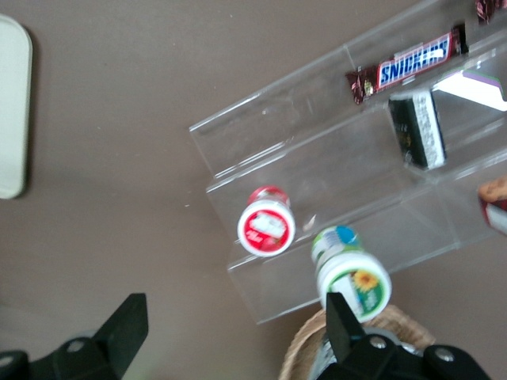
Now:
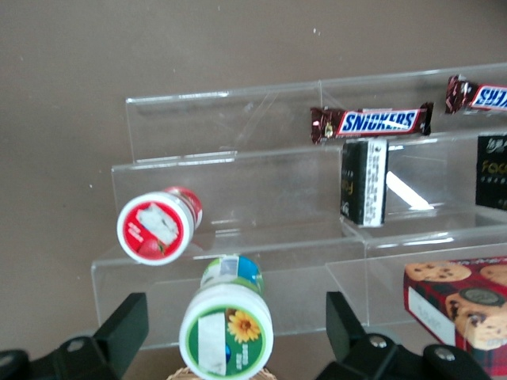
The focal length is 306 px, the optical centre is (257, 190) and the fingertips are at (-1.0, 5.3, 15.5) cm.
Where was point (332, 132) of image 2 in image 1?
[372, 89]
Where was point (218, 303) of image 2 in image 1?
[341, 271]
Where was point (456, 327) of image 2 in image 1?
out of view
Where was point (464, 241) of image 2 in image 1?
out of view
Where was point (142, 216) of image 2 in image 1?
[254, 224]
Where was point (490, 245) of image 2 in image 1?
out of view
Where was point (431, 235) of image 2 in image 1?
[496, 154]
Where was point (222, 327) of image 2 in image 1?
[349, 286]
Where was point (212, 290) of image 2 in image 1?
[331, 262]
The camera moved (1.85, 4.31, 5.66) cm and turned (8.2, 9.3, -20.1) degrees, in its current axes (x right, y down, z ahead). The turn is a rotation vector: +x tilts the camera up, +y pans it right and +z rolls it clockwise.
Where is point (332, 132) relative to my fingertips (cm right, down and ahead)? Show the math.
Same point in image 1: (372, 89)
Lens distortion: small
Without the rotation = (372, 89) rotated by (-8.2, -9.3, 20.1) degrees = (335, 172)
Parallax in y = 172 - 132 = 40 px
Pixels from centre = 172 - 190 = -18 px
Depth = (focal length · move down - pixels from centre · move ahead) / parallax = (306 · 4.31 - (-18) · 5.66) / 40 = (1318.86 - (-101.88)) / 40 = 1420.74 / 40 = 35.5 cm
Right of the camera = (x - centre x) · depth / focal length = (332 - 257) · 35.5 / 306 = 8.7 cm
Down from the camera = (y - centre y) · depth / focal length = (132 - 190) · 35.5 / 306 = -6.7 cm
From the fingertips = (right, down, depth) - fingertips = (8.7, -6.7, 35.5) - (-1.0, 5.3, 15.5) = (9.7, -12.0, 20.0) cm
Between the fingers? no
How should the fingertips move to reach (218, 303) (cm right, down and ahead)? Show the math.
Same point in image 1: (341, 271)
Lens distortion: small
Without the rotation = (341, 271) rotated by (-8.2, -9.3, 20.1) degrees = (252, 333)
Parallax in x = 252 - 218 = 34 px
Pixels from centre = 252 - 257 = -5 px
Depth = (focal length · move right - pixels from centre · move ahead) / parallax = (306 · 1.85 - (-5) · 5.66) / 34 = (566.1 - (-28.3)) / 34 = 594.4 / 34 = 17.5 cm
Right of the camera = (x - centre x) · depth / focal length = (218 - 257) · 17.5 / 306 = -2.2 cm
Down from the camera = (y - centre y) · depth / focal length = (303 - 190) · 17.5 / 306 = 6.5 cm
From the fingertips = (right, down, depth) - fingertips = (-2.2, 6.5, 17.5) - (-1.0, 5.3, 15.5) = (-1.2, 1.2, 2.0) cm
Between the fingers? no
